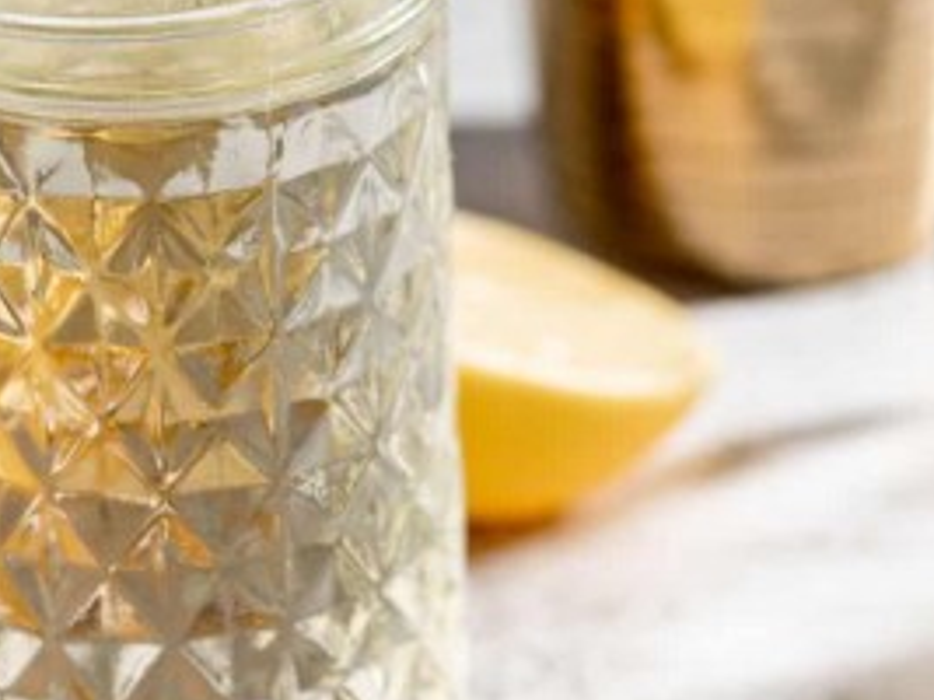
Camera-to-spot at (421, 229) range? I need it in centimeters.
67.7
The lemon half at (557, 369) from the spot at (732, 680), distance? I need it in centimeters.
4.7
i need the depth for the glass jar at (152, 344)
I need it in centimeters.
65.6
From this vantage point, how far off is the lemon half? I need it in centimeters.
76.2
